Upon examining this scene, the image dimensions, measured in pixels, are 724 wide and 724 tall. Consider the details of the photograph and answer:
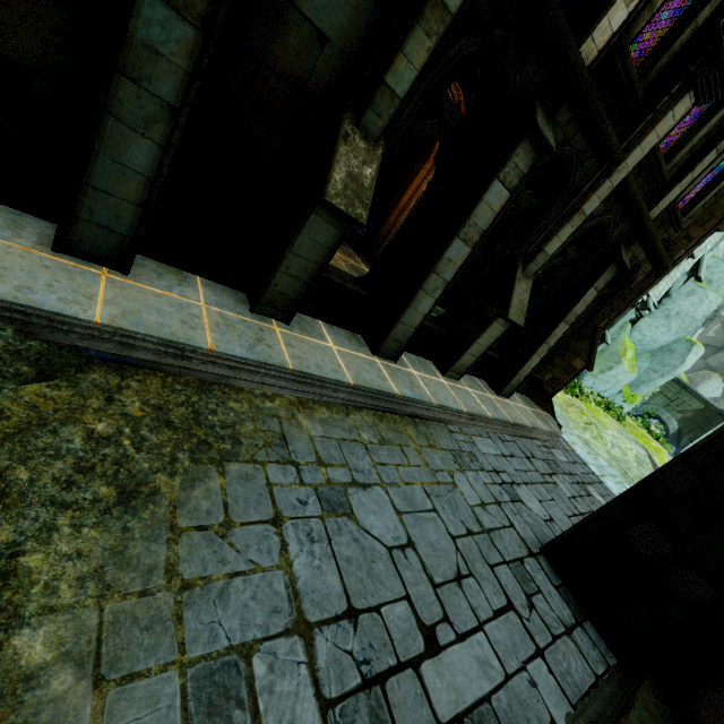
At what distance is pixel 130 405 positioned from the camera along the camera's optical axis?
11.3ft

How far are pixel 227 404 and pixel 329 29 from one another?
4.50 metres

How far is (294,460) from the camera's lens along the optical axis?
4.16 metres

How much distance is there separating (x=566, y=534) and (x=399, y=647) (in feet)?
12.5

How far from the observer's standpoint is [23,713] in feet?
5.85

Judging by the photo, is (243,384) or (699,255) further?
(699,255)

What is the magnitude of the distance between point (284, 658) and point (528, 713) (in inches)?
105

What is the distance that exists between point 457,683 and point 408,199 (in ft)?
33.2

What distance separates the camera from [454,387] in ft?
28.3

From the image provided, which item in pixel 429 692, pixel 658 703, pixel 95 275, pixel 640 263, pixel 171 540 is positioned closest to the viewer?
pixel 171 540

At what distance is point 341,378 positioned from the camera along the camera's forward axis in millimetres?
5645

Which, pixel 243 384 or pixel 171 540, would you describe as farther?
pixel 243 384

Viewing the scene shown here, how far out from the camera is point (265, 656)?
101 inches

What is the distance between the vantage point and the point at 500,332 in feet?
27.8

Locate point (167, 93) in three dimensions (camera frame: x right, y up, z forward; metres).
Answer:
(-1.93, 2.68, 3.61)

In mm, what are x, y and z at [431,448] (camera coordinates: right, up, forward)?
(1215, -1512, 6324)

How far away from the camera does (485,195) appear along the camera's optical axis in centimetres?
609

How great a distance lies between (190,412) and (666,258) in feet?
41.1

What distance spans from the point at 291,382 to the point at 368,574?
8.45 ft

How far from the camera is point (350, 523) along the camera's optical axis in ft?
13.0

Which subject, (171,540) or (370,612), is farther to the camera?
(370,612)

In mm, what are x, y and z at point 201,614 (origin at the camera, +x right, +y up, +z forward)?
(-1118, -1765, 2527)

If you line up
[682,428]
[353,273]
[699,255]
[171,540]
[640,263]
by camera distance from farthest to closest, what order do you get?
[682,428] > [699,255] > [640,263] > [353,273] > [171,540]
